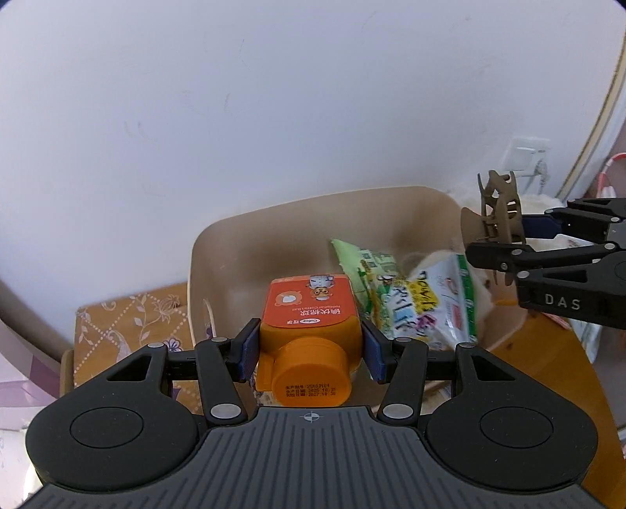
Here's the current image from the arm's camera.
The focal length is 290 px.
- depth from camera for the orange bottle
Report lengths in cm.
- 12.4 cm.
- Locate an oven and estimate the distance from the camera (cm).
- This photo doesn't show any oven.
